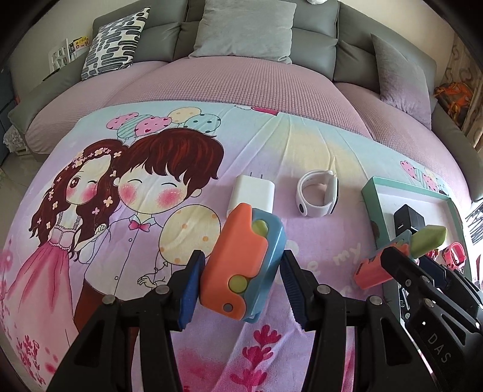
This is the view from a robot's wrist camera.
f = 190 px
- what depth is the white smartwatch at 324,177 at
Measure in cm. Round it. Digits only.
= 21
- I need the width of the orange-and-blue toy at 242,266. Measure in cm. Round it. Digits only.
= 4
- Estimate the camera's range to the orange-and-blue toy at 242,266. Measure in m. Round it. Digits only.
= 0.10
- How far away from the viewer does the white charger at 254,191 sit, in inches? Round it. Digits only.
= 7
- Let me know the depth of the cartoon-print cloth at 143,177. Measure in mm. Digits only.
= 204
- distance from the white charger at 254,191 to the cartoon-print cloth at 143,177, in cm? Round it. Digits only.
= 14
